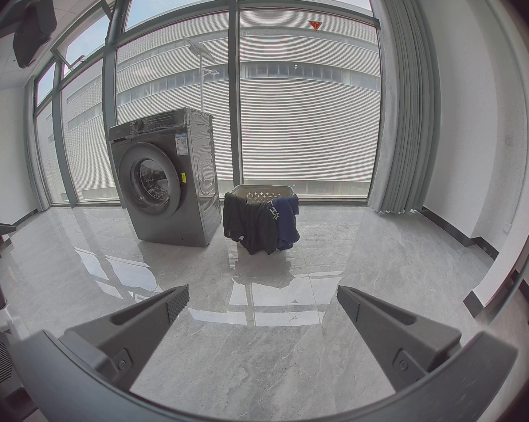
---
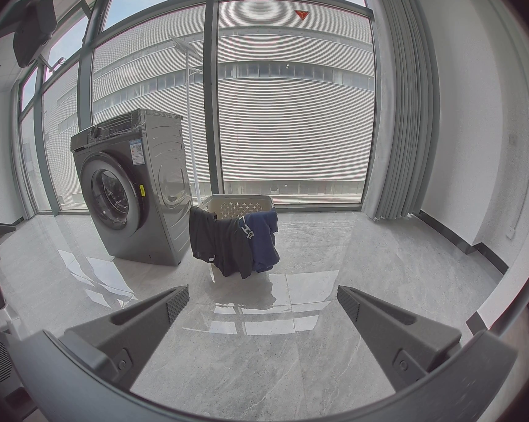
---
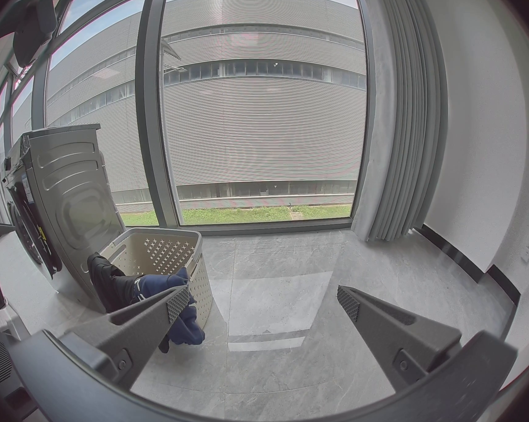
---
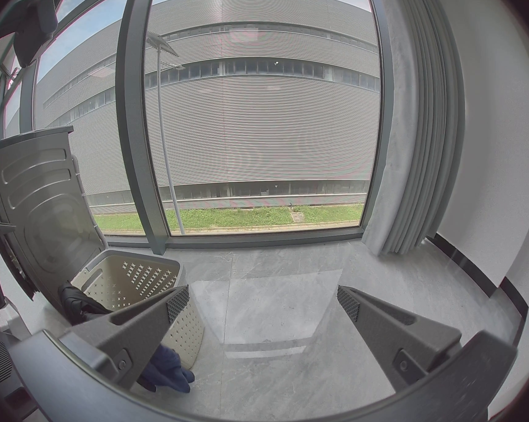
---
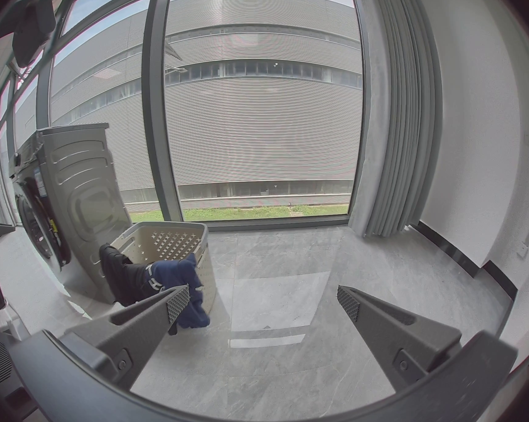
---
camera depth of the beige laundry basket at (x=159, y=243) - 26.1 inches
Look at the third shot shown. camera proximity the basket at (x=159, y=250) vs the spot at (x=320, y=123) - The basket at (x=159, y=250)
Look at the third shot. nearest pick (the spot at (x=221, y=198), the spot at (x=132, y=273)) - The spot at (x=132, y=273)
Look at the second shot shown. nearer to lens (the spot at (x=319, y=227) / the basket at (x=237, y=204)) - The basket at (x=237, y=204)
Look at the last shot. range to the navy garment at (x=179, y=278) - 15.3 inches
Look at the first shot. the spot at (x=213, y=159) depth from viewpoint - 42.8 inches
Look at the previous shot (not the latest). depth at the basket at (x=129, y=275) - 18.6 inches
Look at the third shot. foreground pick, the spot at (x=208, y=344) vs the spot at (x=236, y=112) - The spot at (x=208, y=344)
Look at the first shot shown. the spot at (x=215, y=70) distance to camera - 43.4 inches
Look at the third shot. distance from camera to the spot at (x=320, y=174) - 43.9 inches
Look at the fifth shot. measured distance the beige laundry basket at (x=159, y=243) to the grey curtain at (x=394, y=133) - 57.2 inches
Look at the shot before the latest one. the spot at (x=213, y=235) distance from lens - 41.6 inches
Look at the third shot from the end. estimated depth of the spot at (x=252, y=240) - 43.7 inches
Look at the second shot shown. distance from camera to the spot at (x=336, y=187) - 59.5 inches
